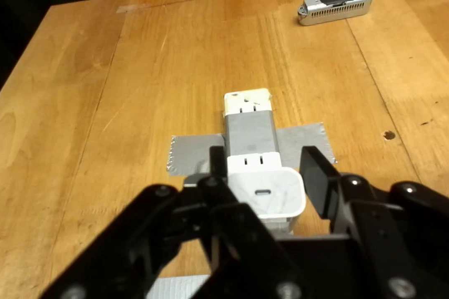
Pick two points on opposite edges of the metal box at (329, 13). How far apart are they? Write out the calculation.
Physical size ≈ 8.9 cm
Endpoints: (297, 13), (366, 13)
Apparent size = 366 − 297 = 69 px
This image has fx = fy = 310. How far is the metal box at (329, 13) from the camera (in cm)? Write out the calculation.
Distance = focal length × physical size / apparent size = 310 × 8.9 / 69 = 40.0 cm
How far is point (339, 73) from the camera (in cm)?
33.8
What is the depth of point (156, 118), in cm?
34.1
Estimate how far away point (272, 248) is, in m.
0.079
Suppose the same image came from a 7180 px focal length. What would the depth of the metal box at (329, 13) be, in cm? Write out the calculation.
Distance = focal length × physical size / apparent size = 7180 × 8.9 / 69 = 926.1 cm
